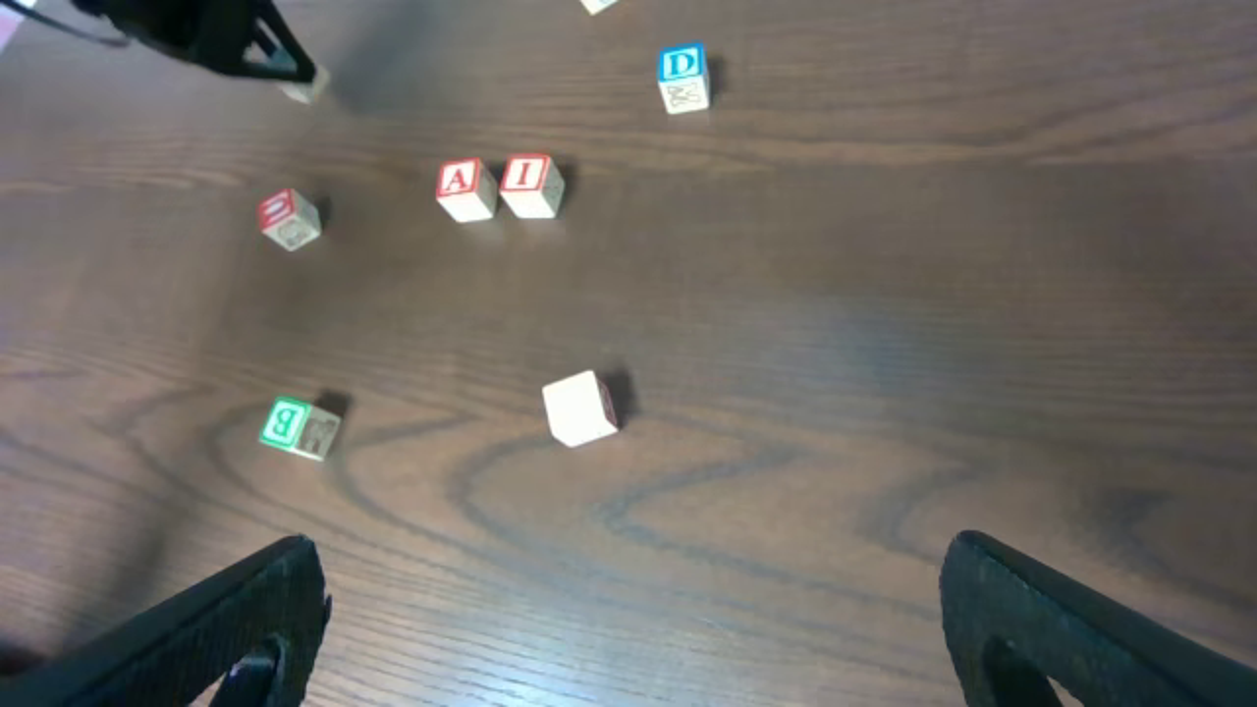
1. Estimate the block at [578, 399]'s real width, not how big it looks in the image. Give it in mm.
35 mm
